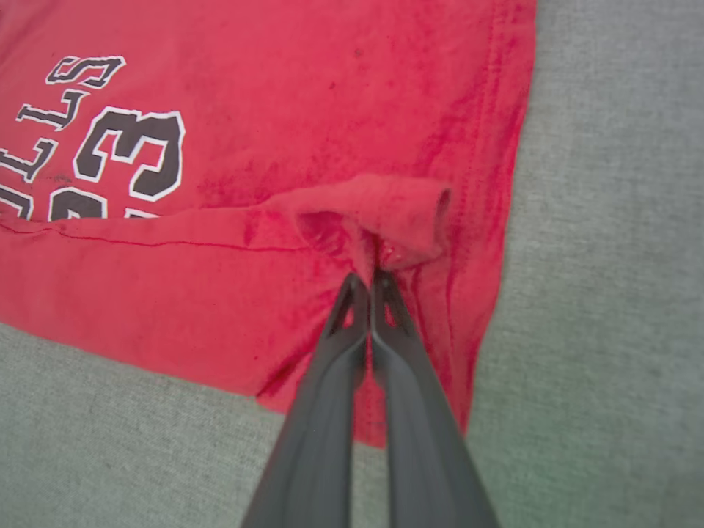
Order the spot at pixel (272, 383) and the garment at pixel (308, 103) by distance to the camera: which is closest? The spot at pixel (272, 383) is closer.
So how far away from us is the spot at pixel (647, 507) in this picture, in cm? About 9.6 centimeters.
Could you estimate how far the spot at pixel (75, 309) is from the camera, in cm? That's 16.8 centimeters.
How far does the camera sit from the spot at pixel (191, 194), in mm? The camera is 162 millimeters from the spot at pixel (191, 194).
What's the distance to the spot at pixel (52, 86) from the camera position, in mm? Close to 227 millimeters.
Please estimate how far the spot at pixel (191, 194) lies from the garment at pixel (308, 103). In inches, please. Close to 2.6 inches.
